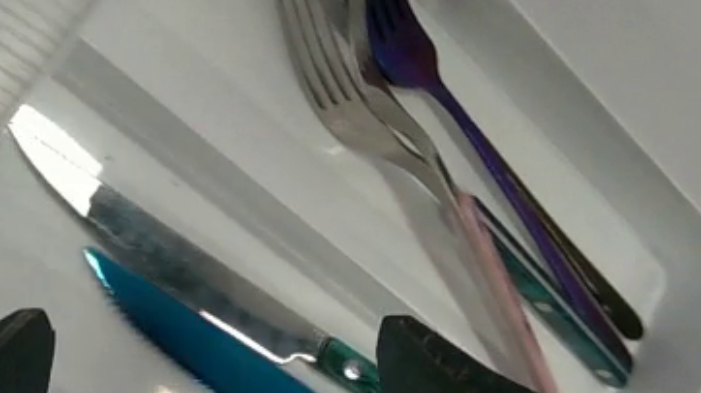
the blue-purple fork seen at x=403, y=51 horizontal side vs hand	right
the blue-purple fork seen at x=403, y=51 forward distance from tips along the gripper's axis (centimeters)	13.3
